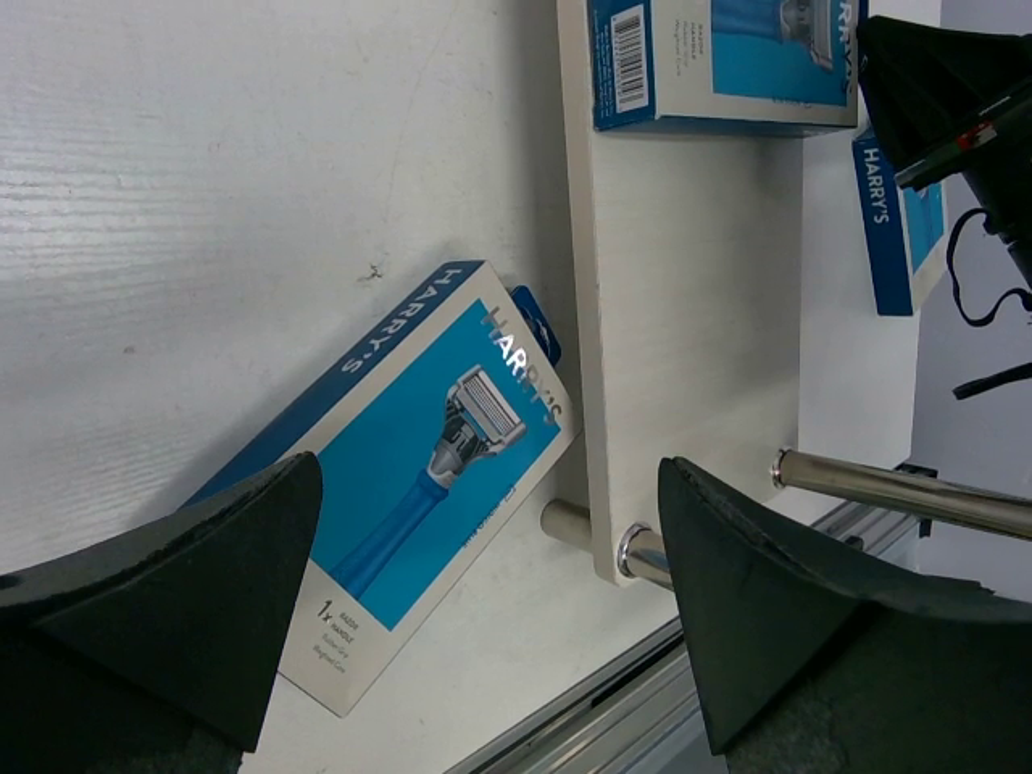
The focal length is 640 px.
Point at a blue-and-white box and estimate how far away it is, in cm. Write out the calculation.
Location: (442, 418)
Edges: (307, 391), (473, 557)
Size in pixels = √((473 − 307)² + (557 − 391)²) = 235 px
Physical size ≈ 11.3 cm
Depth = focal length × physical size ÷ size in pixels = 640 × 11.3 ÷ 235 = 30.8 cm
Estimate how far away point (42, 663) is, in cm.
6.1
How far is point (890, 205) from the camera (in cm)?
59.6
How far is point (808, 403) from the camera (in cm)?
59.2
